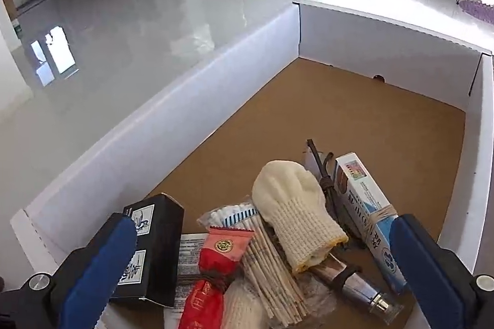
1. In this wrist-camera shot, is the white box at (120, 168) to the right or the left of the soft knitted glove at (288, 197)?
left
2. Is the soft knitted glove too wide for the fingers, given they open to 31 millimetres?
yes
